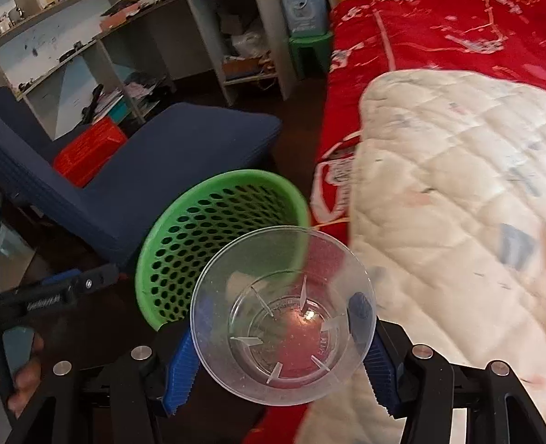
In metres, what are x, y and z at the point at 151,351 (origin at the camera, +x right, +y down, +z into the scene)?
(-0.037, 0.039, 0.074)

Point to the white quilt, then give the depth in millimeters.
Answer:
(487, 189), 206 millimeters

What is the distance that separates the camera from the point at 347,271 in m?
0.097

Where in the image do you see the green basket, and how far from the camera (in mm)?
(187, 245), 485 mm

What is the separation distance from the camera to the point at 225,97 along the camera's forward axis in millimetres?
1561

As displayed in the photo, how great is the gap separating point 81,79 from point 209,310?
2105 millimetres

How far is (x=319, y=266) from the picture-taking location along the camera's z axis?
106 millimetres

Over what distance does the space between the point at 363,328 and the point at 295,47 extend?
66.49 inches

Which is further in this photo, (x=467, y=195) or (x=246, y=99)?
(x=246, y=99)

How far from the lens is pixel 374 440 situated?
4.96 inches

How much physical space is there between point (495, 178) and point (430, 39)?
512 mm

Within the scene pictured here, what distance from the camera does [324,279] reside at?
10.6 cm

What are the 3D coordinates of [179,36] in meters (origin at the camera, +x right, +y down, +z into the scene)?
(-0.700, -1.377, 1.713)

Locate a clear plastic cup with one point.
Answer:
(281, 321)

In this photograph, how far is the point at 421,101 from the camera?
33.0 centimetres

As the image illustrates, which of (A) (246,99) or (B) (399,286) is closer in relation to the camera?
(B) (399,286)

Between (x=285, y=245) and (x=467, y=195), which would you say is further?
(x=467, y=195)

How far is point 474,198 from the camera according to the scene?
205 millimetres

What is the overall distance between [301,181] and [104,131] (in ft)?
2.386

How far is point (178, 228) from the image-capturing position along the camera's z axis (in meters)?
0.464
